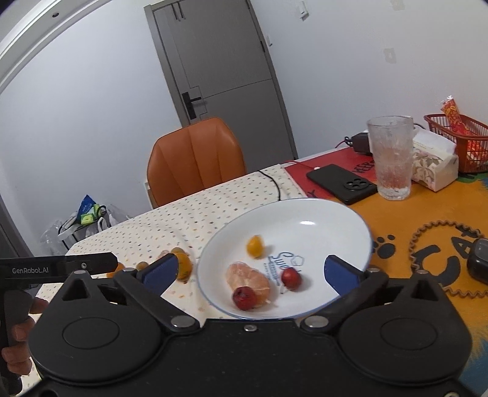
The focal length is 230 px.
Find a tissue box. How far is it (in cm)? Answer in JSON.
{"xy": [434, 173], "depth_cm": 27.9}
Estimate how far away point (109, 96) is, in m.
1.544
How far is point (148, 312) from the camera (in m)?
0.059
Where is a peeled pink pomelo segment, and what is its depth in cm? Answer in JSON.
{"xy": [239, 274], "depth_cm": 25.4}
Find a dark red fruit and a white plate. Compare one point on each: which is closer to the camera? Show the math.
Dark red fruit: pixel (244, 298), depth ≈ 20.8 cm
White plate: pixel (300, 232), depth ≈ 31.2 cm
Comparison: 20.8 < 31.2
Answer: dark red fruit
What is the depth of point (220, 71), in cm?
165.7
